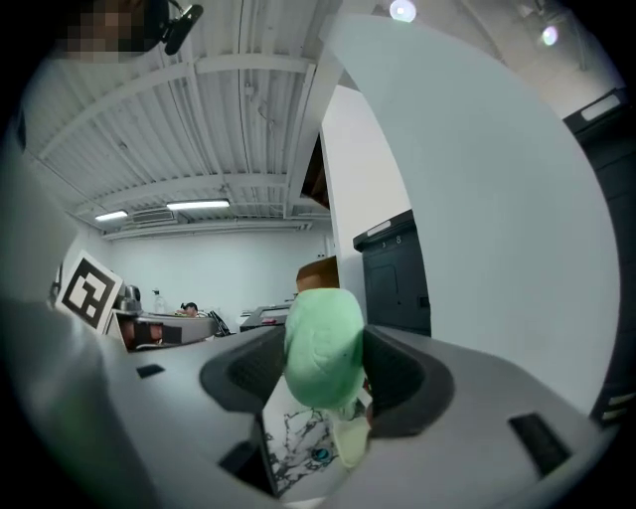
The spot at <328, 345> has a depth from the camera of 4in.
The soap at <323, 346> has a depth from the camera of 4in.
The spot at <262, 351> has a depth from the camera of 3in.
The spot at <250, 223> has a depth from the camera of 128in.
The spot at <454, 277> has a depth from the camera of 5in.
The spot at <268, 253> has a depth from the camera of 143in.
